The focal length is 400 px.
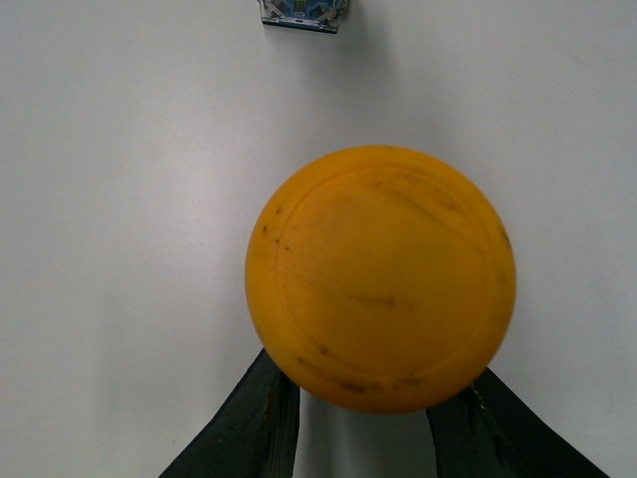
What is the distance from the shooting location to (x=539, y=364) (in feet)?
0.447

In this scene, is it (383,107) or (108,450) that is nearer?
(108,450)

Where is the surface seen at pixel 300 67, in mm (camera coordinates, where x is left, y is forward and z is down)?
(8, 157, -70)

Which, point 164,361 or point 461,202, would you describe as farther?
point 164,361

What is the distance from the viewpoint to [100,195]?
0.459 feet

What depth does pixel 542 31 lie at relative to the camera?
0.169 meters

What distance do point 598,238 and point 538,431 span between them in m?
0.114

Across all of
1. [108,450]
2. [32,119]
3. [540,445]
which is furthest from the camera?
[32,119]

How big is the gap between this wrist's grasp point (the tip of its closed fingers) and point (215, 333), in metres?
0.053

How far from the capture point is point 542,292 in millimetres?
142

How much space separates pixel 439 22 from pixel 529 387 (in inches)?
5.81

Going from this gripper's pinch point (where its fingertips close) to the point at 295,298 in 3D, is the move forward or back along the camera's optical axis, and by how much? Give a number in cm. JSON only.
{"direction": "back", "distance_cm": 3.9}

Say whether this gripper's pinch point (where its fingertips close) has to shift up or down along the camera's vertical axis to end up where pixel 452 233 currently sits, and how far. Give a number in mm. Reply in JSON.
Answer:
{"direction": "up", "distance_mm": 24}

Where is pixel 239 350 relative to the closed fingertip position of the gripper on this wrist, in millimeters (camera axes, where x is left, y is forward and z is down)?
(34, 30, 12)

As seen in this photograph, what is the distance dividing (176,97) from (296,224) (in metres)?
0.113

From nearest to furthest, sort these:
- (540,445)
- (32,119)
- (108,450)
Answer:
(540,445)
(108,450)
(32,119)

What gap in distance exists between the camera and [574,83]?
164mm

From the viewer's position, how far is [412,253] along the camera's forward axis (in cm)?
6.2

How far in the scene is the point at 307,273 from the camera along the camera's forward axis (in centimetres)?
6.2

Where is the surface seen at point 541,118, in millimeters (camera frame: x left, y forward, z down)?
(-90, 159, -51)

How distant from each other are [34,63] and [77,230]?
71 millimetres

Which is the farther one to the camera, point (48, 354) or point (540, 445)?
point (48, 354)

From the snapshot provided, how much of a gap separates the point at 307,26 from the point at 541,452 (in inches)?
6.23

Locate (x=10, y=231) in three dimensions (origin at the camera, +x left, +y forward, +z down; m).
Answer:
(0.107, 0.135, -0.004)

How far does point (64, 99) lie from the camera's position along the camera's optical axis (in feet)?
0.485

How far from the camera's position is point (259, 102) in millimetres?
152

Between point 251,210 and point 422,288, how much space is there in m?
0.091
